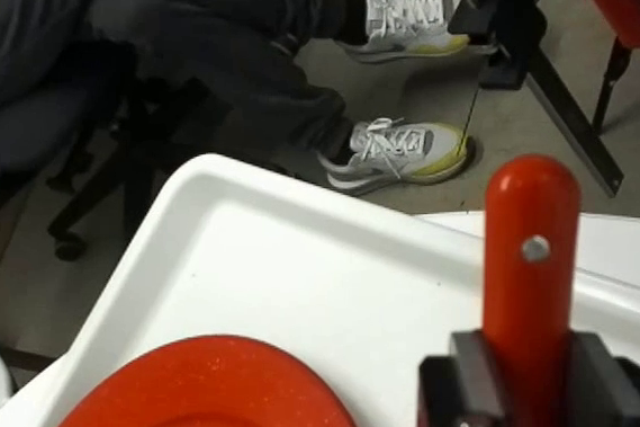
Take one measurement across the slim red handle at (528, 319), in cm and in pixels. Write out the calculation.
True size ≈ 1.6 cm
Opposite edges: (484, 316), (568, 323)
Size in the image = √((568 − 484)² + (323 − 316)²) = 84 px
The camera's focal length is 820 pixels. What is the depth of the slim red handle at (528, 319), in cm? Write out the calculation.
Distance = focal length × true size ÷ size in the image = 820 × 1.6 ÷ 84 = 15.6 cm
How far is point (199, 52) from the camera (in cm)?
114.7
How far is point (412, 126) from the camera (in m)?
1.425
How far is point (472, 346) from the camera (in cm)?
16.0
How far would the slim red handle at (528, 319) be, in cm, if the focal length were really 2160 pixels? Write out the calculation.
Distance = focal length × true size ÷ size in the image = 2160 × 1.6 ÷ 84 = 41.1 cm
